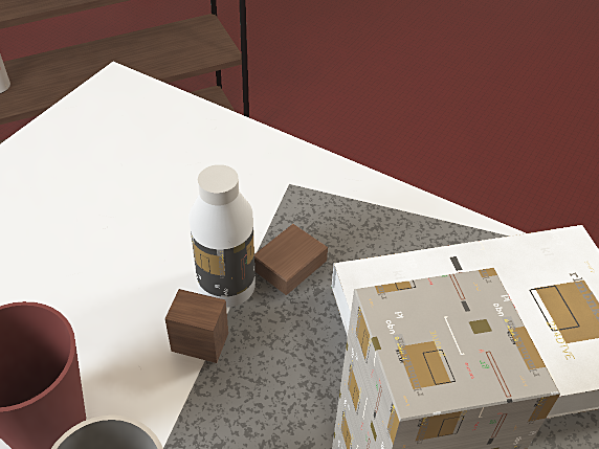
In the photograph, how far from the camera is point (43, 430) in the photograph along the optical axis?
0.45 metres

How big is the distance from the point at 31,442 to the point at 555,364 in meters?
0.37

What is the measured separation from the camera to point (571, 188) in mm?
1837

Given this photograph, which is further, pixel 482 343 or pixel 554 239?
pixel 554 239

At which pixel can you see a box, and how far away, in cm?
(437,389), 30.8 cm

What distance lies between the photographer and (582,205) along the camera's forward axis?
1.80 metres

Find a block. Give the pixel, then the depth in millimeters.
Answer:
[289,259], 600 millimeters

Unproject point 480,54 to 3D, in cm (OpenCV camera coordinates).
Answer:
(55.3, -52.2, 223.1)

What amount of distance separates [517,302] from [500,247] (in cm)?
5.7

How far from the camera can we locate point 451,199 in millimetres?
1802

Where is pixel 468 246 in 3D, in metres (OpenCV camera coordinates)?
(0.140, 0.018, 0.599)

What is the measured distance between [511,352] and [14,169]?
0.55 m

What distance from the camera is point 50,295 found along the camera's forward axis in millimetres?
592

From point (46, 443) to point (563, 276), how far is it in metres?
0.41

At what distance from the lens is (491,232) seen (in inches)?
25.79

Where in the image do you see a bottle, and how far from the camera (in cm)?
(223, 237), 52.5 cm

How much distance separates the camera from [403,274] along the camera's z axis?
0.58 meters

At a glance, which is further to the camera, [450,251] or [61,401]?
[450,251]

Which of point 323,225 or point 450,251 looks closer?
point 450,251

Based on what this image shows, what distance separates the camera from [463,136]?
196.7 cm
